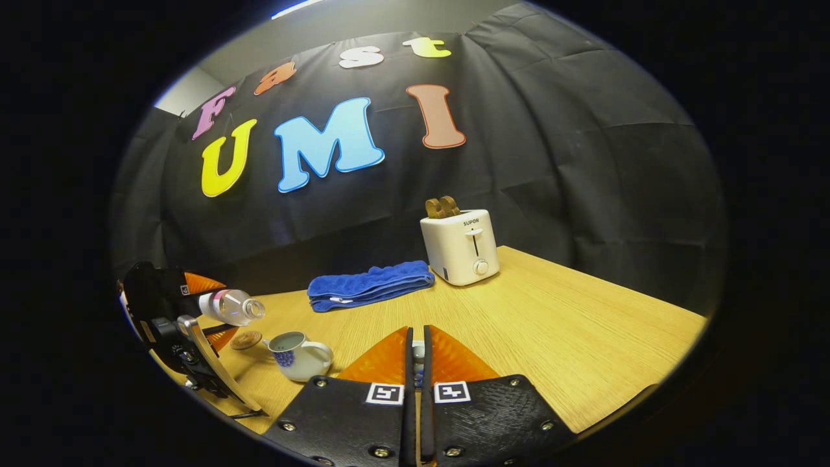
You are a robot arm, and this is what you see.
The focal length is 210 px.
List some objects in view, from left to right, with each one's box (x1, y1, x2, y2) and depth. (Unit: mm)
white and blue mug: [262, 331, 333, 382], 177 mm
colorful letter: [274, 97, 385, 193], 592 mm
blue towel: [307, 260, 434, 312], 489 mm
colorful letter: [407, 84, 466, 149], 655 mm
white toaster: [420, 210, 499, 285], 431 mm

